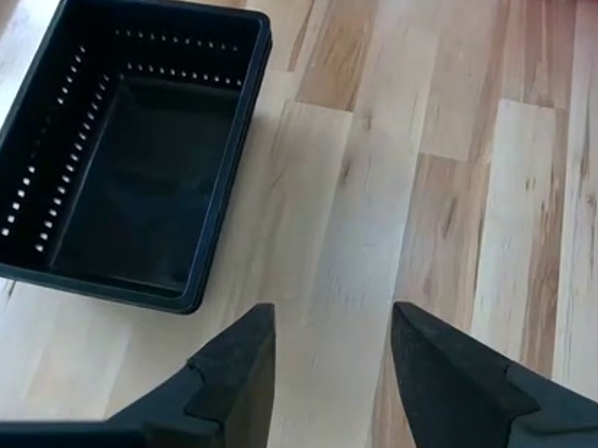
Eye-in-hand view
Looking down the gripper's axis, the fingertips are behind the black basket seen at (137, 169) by 18 cm.
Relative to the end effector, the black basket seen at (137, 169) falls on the left.
